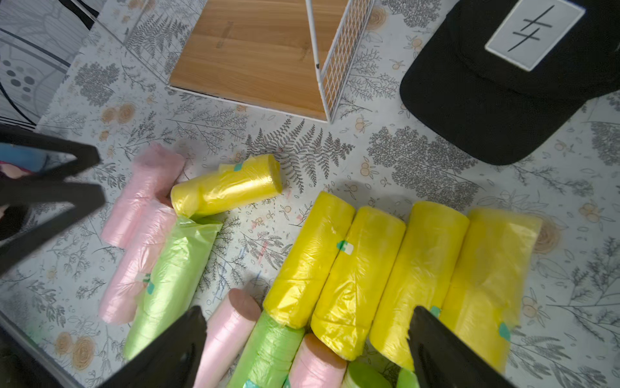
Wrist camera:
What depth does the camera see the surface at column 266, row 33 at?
~33.9 centimeters.

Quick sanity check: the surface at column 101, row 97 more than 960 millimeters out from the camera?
Nope.

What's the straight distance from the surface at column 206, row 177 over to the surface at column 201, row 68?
~19.8 centimeters.

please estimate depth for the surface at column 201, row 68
~35.5 centimeters.

